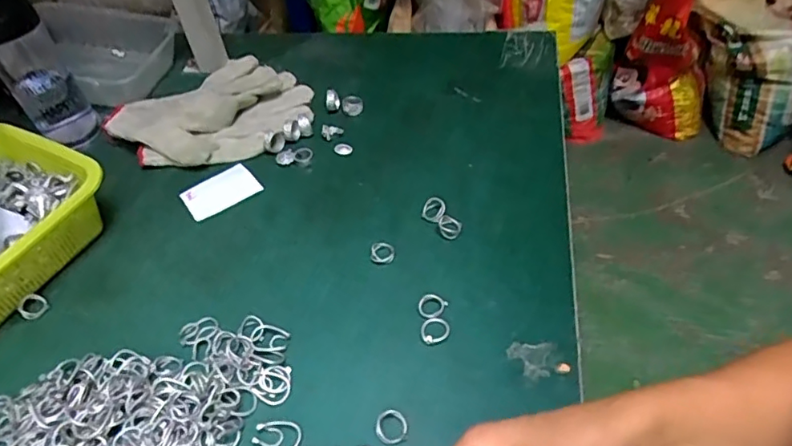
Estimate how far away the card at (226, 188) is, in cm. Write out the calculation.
Opposite edges: (187, 209), (253, 174)
True size ≈ 7.9 cm
Size in pixels = sqrt((253 - 187)^2 + (209 - 174)^2) = 75 px
Focal length ≈ 550 px
Distance = focal length * true size / size in pixels = 550 * 7.9 / 75 = 57.9 cm
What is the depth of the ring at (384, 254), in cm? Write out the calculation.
Opposite edges: (369, 253), (395, 253)
True size ≈ 2.3 cm
Size in pixels = 395 - 369 = 26 px
Distance = focal length * true size / size in pixels = 550 * 2.3 / 26 = 48.7 cm
